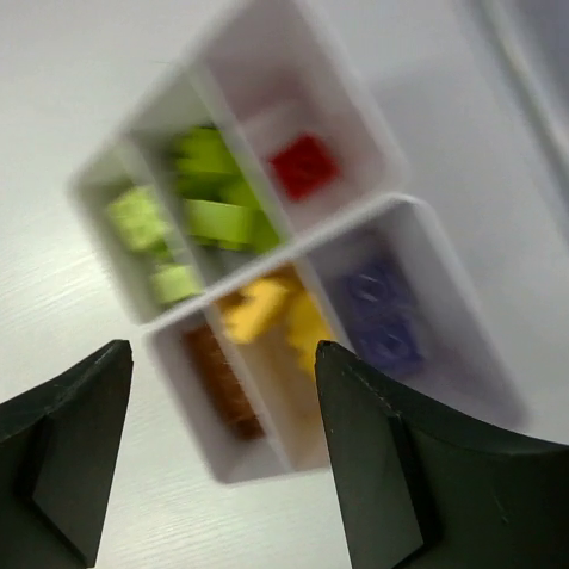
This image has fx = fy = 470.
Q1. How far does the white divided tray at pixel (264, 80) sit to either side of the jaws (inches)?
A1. 0.8 in to the right

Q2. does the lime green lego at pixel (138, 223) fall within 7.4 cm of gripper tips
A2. no

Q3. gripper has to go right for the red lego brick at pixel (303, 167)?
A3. yes

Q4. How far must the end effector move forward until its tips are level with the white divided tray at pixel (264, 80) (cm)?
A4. roughly 16.0 cm

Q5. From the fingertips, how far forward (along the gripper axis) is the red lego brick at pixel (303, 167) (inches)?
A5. roughly 6.0 in

